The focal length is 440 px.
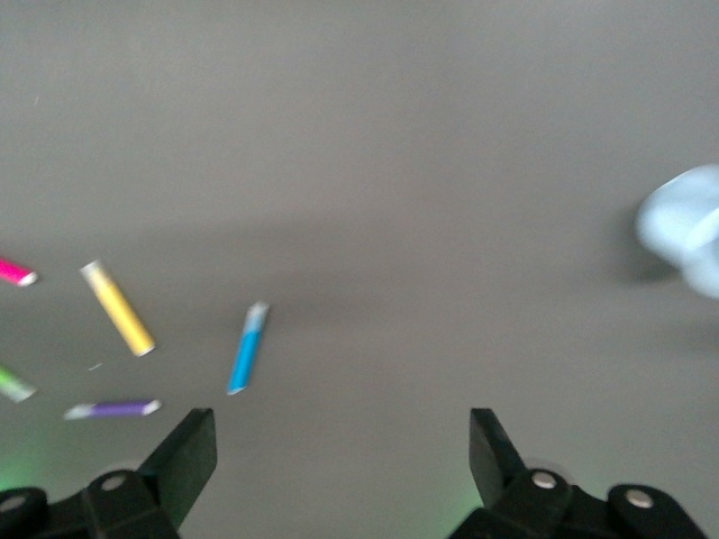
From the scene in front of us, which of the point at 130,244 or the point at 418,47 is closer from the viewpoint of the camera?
the point at 418,47

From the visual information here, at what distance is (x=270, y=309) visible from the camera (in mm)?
523

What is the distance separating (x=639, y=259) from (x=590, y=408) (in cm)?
19.6

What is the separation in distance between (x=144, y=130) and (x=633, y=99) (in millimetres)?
485

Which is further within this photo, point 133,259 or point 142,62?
point 133,259

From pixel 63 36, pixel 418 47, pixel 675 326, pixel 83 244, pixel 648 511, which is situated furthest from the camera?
pixel 83 244

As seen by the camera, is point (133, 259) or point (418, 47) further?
point (133, 259)

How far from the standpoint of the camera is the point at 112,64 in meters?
0.43

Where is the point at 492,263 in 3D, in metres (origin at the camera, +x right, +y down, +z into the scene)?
(0.141, -0.009, 0.472)

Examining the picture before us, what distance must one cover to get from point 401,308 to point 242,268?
7.52 inches

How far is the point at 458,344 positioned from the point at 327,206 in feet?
0.73

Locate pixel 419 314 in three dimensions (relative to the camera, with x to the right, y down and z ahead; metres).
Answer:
(0.066, 0.051, 0.506)

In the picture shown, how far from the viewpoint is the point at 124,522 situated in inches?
3.54

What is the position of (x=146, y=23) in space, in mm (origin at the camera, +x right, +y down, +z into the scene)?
(-209, -240, 417)

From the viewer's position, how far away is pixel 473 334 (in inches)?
19.99

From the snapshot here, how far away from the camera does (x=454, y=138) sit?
0.43 metres

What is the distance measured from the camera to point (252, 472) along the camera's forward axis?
632 mm

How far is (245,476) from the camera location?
63.6cm

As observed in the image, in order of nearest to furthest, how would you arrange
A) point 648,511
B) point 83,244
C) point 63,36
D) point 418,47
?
1. point 648,511
2. point 418,47
3. point 63,36
4. point 83,244

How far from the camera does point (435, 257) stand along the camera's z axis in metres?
0.48

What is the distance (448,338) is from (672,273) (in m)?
0.25

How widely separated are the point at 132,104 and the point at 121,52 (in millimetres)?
49

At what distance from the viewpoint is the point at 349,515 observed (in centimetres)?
64.5
